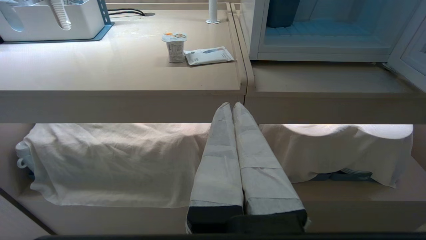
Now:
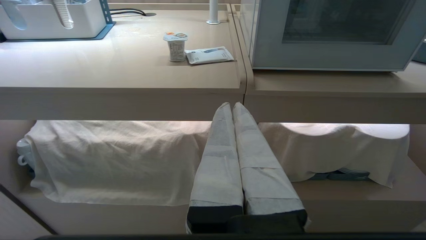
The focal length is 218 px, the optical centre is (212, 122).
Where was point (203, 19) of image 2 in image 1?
[203, 19]
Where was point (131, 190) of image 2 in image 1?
[132, 192]
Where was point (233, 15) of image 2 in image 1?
[233, 14]
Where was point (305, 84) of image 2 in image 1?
[307, 85]
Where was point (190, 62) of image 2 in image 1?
[189, 63]
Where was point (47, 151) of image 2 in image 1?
[46, 154]
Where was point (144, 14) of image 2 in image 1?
[143, 14]
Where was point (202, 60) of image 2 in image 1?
[202, 61]
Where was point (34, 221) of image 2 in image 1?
[34, 224]
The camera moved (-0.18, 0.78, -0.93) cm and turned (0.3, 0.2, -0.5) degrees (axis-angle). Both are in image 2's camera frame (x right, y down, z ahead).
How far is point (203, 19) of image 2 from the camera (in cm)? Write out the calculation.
In image 1: (203, 19)
Lens distortion: small
Corrected for the turn = (203, 19) rotated by (-0.3, -0.2, 0.5) degrees = (203, 20)
Disparity in y = 20 - 19 = 1 px, too small to triangulate
Depth by eye ≈ 87.9 cm
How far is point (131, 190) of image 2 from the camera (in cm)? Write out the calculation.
In image 1: (132, 192)
Lens distortion: small
Corrected for the turn = (132, 192) rotated by (-0.3, -0.2, 0.5) degrees = (130, 193)
Disparity in y = 193 - 190 = 3 px, too small to triangulate
Depth by eye ≈ 82.8 cm
